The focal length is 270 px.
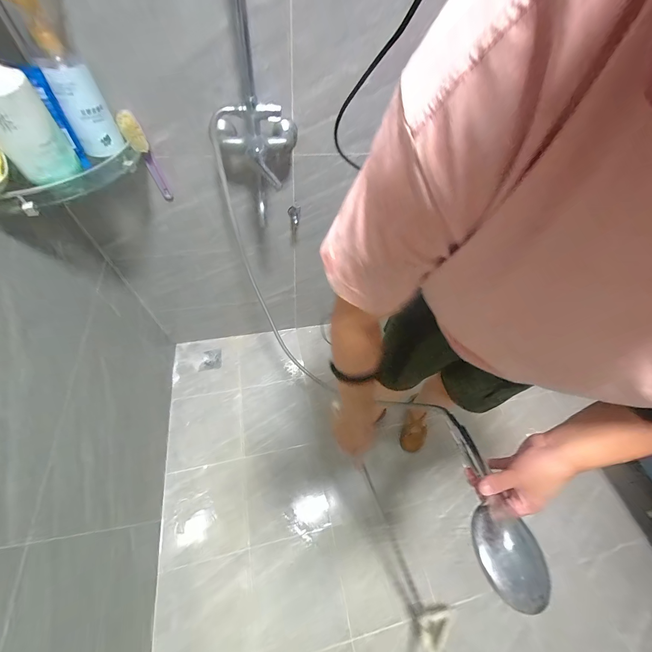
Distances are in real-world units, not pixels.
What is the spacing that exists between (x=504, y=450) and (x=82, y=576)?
5.955ft

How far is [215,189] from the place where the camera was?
79.7 cm

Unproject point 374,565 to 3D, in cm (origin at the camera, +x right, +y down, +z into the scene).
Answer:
(17.2, 85.7, 98.2)

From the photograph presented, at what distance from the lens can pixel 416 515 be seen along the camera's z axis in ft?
3.54

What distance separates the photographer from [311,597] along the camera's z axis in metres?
0.94

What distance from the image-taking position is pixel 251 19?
51.6cm

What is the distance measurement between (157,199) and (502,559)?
3.260 ft

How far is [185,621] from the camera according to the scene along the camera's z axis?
35.01 inches

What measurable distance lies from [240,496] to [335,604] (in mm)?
484

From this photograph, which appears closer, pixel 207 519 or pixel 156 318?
pixel 207 519

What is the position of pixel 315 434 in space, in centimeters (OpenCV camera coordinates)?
(-4.5, 48.9, 123.8)

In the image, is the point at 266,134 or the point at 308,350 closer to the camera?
the point at 266,134

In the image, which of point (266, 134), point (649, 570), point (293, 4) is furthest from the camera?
point (649, 570)

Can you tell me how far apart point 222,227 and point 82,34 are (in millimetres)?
511

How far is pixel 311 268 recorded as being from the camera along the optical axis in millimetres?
1166

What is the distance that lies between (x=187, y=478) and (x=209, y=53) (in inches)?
52.37

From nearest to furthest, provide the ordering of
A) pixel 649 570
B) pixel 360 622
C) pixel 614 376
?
pixel 614 376 → pixel 360 622 → pixel 649 570

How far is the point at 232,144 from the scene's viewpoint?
2.068 ft

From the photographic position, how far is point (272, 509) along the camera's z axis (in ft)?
3.50

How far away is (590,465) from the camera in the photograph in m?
0.33

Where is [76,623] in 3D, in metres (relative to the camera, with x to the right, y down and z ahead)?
(-0.894, 1.065, 0.983)

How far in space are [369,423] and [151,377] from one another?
1.05 m

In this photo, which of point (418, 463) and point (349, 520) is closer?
point (349, 520)
